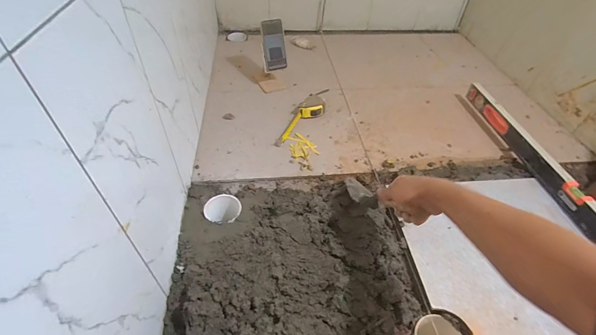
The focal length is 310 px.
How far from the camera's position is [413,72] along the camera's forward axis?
1329 mm

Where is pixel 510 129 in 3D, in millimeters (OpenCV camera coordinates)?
(663, -117, 956)

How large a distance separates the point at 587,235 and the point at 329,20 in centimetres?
136.7

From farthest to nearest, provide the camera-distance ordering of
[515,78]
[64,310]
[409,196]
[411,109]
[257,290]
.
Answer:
[515,78] > [411,109] > [257,290] > [409,196] > [64,310]

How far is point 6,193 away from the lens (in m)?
0.235

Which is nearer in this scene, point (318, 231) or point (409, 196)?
point (409, 196)

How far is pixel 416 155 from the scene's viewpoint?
94.8cm

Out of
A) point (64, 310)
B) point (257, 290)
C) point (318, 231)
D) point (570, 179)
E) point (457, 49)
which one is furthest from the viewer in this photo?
point (457, 49)

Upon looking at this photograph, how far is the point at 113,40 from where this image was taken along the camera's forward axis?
0.416 metres

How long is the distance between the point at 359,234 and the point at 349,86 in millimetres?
706

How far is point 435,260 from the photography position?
2.167 feet

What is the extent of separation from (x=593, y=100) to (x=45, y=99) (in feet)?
4.607

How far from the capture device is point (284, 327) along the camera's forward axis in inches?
21.37

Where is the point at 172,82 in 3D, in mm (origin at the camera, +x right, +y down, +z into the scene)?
(-285, -193, 696)

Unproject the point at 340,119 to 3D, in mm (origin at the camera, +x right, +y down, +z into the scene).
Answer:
(147, -166, 1059)

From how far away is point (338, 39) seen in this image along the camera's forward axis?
1.580 m

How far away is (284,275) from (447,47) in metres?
1.473

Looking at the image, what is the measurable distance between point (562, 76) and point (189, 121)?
127.5 centimetres

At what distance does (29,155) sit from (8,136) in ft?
0.081

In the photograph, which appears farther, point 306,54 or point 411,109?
point 306,54

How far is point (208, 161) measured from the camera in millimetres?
874

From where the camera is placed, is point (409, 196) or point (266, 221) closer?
point (409, 196)

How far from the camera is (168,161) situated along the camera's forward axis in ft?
2.075
